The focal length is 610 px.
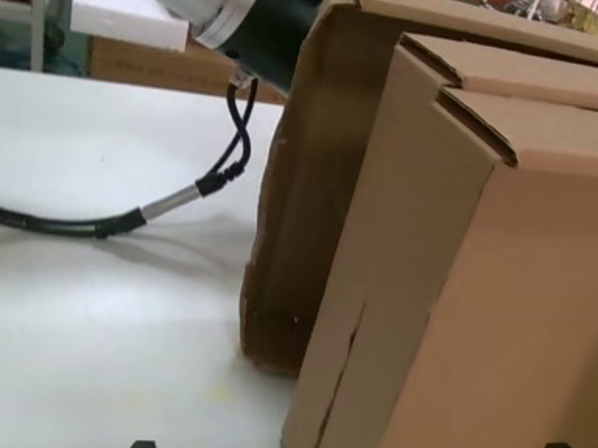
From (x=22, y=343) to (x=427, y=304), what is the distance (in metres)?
0.28

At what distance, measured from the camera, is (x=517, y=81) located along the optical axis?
20.7 cm

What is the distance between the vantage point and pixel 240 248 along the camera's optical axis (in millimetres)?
513

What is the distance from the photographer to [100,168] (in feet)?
1.80

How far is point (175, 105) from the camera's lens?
69.0cm

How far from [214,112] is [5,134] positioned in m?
0.23

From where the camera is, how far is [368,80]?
1.098 ft

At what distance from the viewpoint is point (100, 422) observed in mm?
348

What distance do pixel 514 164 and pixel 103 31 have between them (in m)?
1.66

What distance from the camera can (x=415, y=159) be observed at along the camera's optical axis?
215 millimetres

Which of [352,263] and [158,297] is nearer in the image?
[352,263]

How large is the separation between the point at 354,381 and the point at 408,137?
0.10 m

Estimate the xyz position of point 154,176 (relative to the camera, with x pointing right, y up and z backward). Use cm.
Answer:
(-13.2, 4.4, -56.0)

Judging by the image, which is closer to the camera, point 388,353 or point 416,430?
point 388,353

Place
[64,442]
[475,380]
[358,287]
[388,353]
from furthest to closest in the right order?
[64,442] > [475,380] > [358,287] > [388,353]

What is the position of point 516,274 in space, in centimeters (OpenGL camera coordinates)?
(9.5, -2.2, -26.6)

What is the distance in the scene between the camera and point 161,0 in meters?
0.37

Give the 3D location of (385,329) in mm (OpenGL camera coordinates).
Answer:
(32, -39, -230)

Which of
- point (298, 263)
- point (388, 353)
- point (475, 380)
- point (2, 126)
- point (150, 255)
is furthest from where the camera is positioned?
point (2, 126)

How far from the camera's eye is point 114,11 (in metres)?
1.61

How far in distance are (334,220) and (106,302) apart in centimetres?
16.9

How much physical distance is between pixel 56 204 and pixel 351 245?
0.31 meters

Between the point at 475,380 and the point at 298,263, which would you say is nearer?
the point at 475,380
